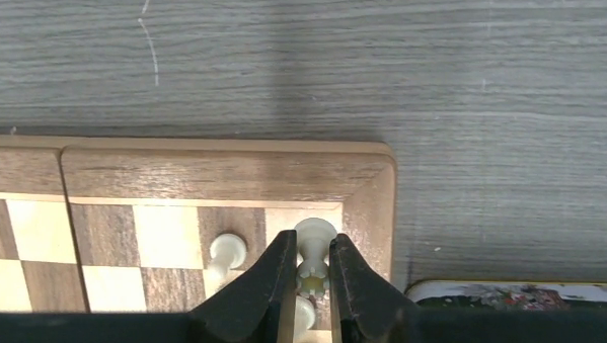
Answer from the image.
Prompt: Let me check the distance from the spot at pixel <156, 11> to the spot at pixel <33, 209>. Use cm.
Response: roughly 10.4 centimetres

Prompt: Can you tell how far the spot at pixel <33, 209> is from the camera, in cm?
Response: Estimated at 20.0 centimetres.

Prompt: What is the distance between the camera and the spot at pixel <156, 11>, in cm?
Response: It's 19.4 centimetres away.

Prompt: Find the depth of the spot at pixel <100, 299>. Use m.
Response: About 0.210 metres from the camera.

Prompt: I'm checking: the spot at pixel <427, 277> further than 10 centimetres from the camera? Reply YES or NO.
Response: YES.

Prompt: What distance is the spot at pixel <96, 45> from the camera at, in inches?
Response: Roughly 7.9 inches.

